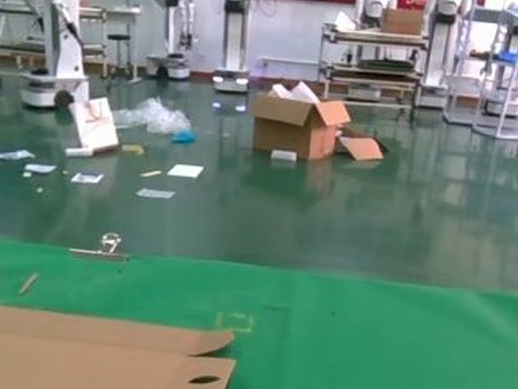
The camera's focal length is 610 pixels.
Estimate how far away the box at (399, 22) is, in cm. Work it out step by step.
Actual size ≈ 34.9 cm
Edges: (381, 22), (423, 22)
Size in pixels = 423 - 381 = 42 px
Depth = focal length * actual size / size in pixels = 610 * 34.9 / 42 = 506.9 cm
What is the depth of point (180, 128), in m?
4.331
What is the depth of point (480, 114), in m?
5.196
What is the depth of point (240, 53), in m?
5.477
